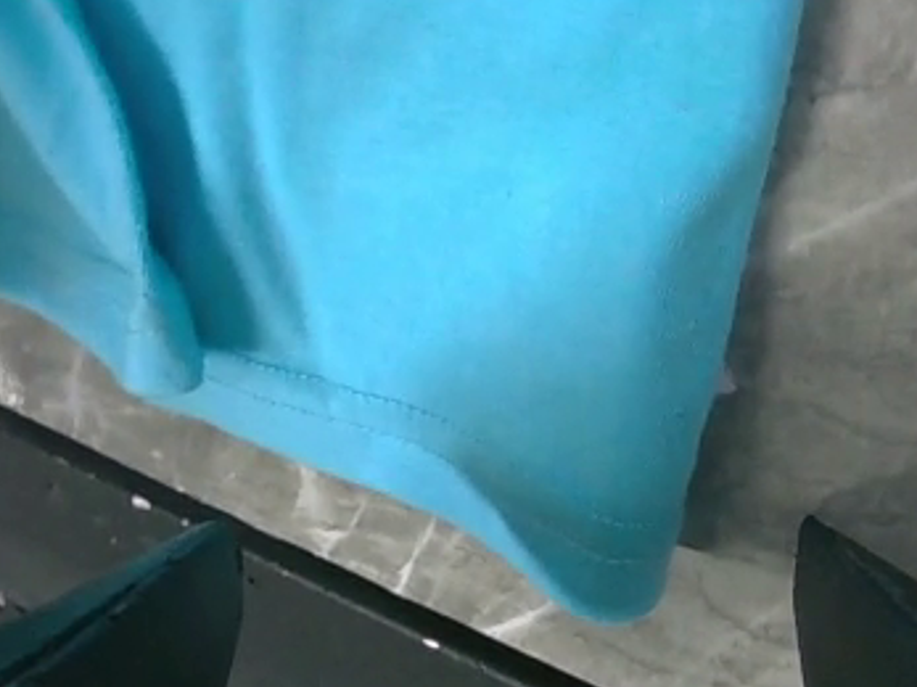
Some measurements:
So is the cloth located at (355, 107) left of the fingers, or right of them? left
From this vantage point, how far off is the cloth in cm? approx. 14.9 cm
